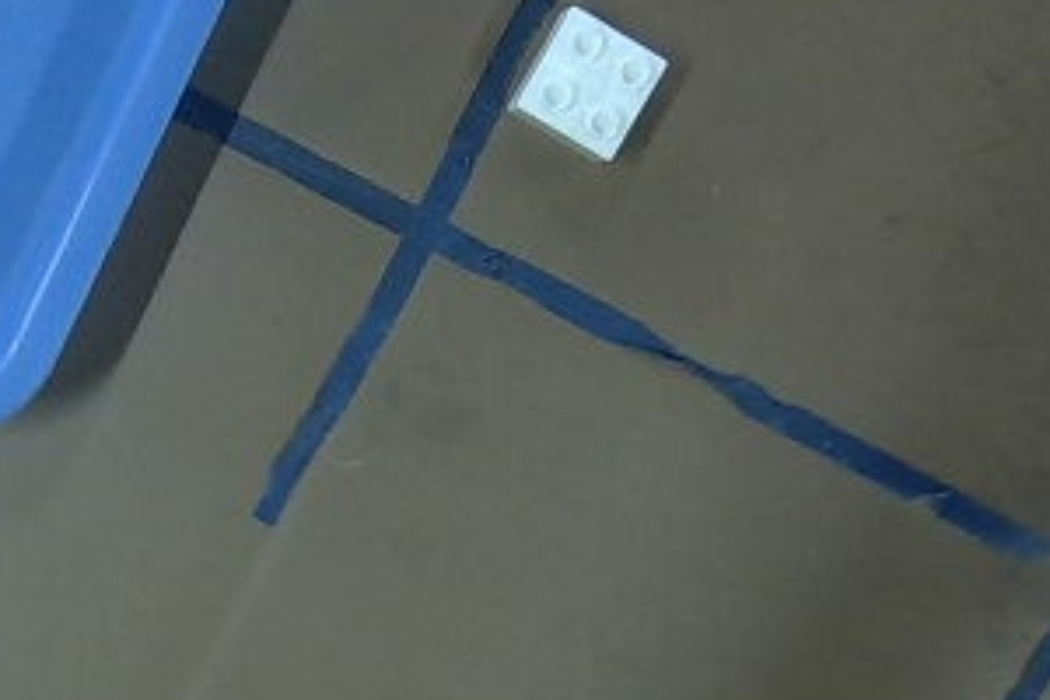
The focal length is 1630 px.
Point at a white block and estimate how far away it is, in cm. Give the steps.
Position in the image: (593, 75)
Edges: (561, 134), (617, 33)
Span in the image = √((617 − 561)² + (134 − 33)²) = 115 px
Actual span ≈ 3.1 cm
Distance = focal length × actual span ÷ span in the image = 1630 × 3.1 ÷ 115 = 43.9 cm
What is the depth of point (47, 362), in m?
0.457
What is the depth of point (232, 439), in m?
0.494
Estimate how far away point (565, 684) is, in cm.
51.0
